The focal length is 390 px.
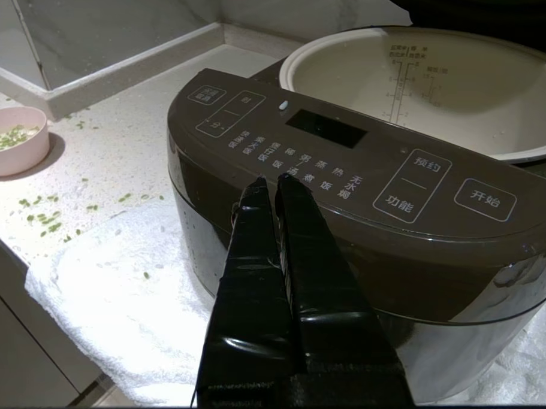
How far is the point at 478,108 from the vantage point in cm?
40.9

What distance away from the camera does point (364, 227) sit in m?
0.17

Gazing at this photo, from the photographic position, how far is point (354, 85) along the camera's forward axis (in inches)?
16.64

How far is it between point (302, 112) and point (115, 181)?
342 mm

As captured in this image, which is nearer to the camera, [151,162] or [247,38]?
[151,162]

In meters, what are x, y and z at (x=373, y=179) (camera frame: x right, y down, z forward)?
(0.047, -0.011, 0.185)

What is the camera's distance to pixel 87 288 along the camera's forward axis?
35.6cm

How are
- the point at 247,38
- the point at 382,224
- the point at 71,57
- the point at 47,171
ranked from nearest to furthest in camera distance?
the point at 382,224
the point at 47,171
the point at 71,57
the point at 247,38

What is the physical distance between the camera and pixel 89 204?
1.483 feet

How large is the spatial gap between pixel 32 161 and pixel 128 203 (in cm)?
16.3

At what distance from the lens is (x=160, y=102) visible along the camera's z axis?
25.19 inches

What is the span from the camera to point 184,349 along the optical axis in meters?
0.31

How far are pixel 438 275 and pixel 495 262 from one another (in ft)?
0.07

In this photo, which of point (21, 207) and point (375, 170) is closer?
point (375, 170)

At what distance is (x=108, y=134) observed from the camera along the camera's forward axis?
56.3 cm

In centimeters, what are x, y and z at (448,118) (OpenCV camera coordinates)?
(18.9, -9.3, 43.1)

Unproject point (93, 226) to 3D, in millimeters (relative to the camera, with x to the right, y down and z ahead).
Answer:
(-203, 25, 425)

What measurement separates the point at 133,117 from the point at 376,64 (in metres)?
0.38

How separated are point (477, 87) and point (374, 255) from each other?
316 millimetres

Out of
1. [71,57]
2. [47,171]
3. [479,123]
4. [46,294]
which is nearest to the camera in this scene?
[46,294]

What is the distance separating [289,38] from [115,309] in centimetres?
62.4

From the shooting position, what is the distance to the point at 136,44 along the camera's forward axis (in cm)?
67.4

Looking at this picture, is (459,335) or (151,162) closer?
(459,335)
